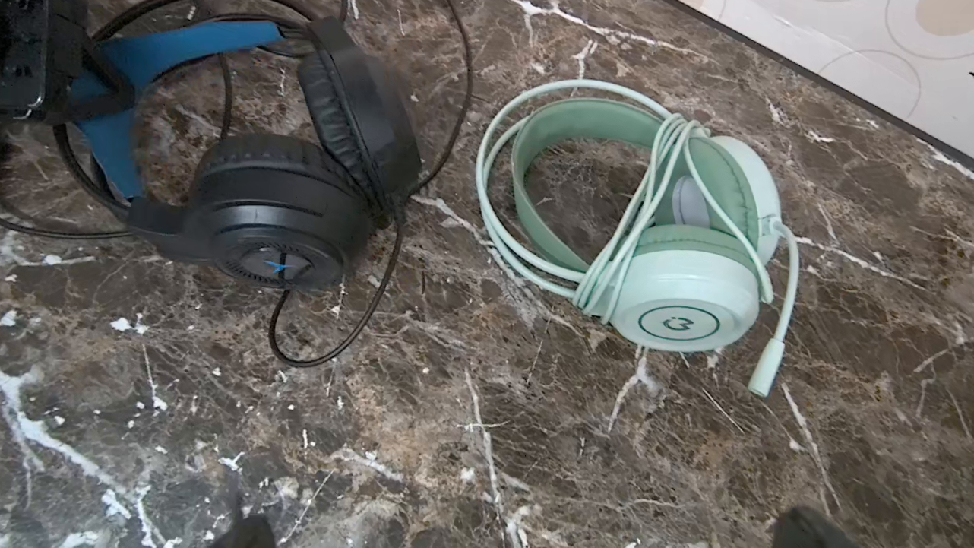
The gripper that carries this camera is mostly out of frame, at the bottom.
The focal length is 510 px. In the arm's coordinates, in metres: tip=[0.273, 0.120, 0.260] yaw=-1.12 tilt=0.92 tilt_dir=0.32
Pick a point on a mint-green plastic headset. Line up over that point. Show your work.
Mint-green plastic headset: pixel (691, 302)
Going straight down, the gripper lands at: (457, 513)
Gap right in the image ≈ 0.130 m
Gap up in the image ≈ 0.106 m
Image right, in the arm's axes = (cos(yaw), sin(yaw)) = (cos(-1.12), sin(-1.12)) = (0.436, -0.900)
Image up, in the arm's axes = (-sin(yaw), cos(yaw)) = (0.900, 0.436)
Move = gap right · image right + gap up · image up = 0.130 · (0.436, -0.900) + 0.106 · (0.900, 0.436) = (0.152, -0.071) m
Target = tip + move = (0.273, 0.120) + (0.152, -0.071) = (0.425, 0.049) m
Length of the move = √(0.152² + (-0.071)²) = 0.168 m
Lined up already (within 0.02 m)? 0.168 ≥ 0.02, so no
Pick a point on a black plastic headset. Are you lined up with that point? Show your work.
Black plastic headset: pixel (273, 214)
Going straight down, the gripper lands at: (457, 513)
Gap right in the image ≈ -0.101 m
Gap up in the image ≈ 0.124 m
Image right, in the arm's axes = (cos(yaw), sin(yaw)) = (cos(-1.12), sin(-1.12)) = (0.436, -0.900)
Image up, in the arm's axes = (-sin(yaw), cos(yaw)) = (0.900, 0.436)
Move = gap right · image right + gap up · image up = -0.101 · (0.436, -0.900) + 0.124 · (0.900, 0.436) = (0.068, 0.145) m
Target = tip + move = (0.273, 0.120) + (0.068, 0.145) = (0.341, 0.265) m
Length of the move = √(0.068² + 0.145²) = 0.160 m
Lined up (within 0.02 m)? 0.160 ≥ 0.02, so no
